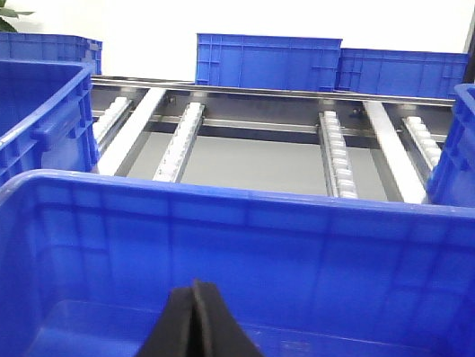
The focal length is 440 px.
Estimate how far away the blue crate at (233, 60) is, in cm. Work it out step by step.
Real size ≈ 42.1 cm
Edge pixels: (196, 59), (336, 65)
Size in the image = √((336 − 196)² + (65 − 59)²) = 140 px
Depth = focal length × real size / size in the image = 440 × 42.1 / 140 = 132.3 cm
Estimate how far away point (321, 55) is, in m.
1.326
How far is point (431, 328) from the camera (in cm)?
42.1
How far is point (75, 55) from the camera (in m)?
1.790
